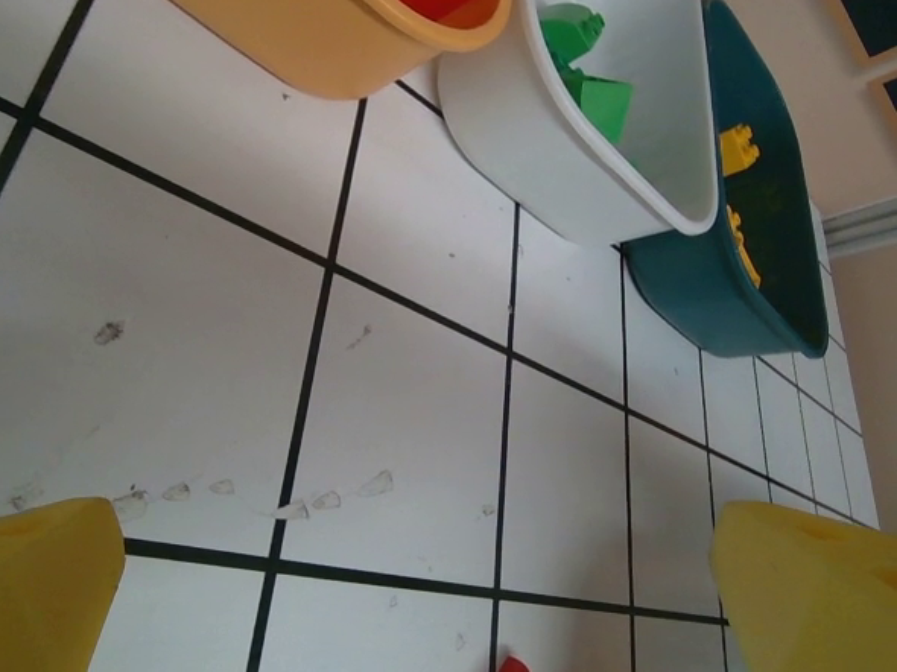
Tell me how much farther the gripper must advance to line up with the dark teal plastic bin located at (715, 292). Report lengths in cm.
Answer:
24 centimetres
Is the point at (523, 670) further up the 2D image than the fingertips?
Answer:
no
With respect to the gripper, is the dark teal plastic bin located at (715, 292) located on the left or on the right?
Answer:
right
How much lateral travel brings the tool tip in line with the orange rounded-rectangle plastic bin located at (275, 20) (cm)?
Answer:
left: 4 centimetres
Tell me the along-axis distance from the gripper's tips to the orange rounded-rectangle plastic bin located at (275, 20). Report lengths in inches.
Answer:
5 inches
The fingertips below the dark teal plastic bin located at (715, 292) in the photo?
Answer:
yes
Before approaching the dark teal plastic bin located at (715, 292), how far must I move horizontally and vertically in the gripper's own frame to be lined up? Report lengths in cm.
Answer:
right: 17 centimetres; down: 7 centimetres
